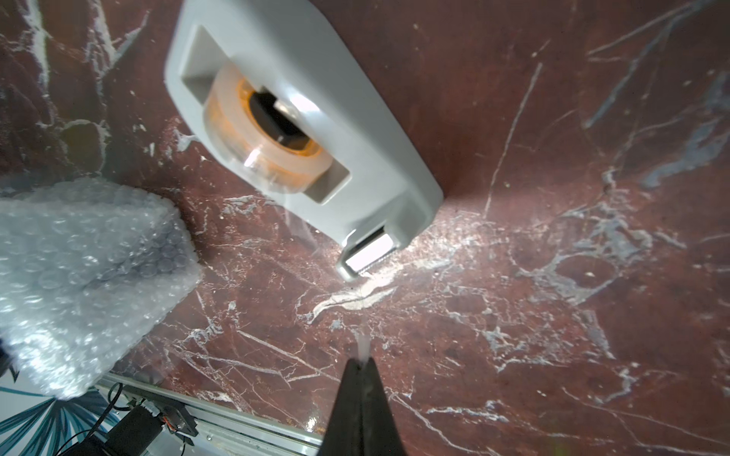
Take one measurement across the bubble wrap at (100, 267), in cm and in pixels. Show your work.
True span ≈ 13.4 cm
Opposite edges: (100, 179), (100, 375)
Apparent span = 375 − 179 = 196 px
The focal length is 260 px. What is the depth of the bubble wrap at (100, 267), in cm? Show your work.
Depth = focal length × true span / apparent span = 260 × 13.4 / 196 = 17.8 cm
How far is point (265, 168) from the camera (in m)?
0.094
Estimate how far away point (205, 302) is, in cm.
25.9
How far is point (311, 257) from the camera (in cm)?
17.9
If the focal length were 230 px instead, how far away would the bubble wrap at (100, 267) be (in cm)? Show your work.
Depth = focal length × true span / apparent span = 230 × 13.4 / 196 = 15.7 cm
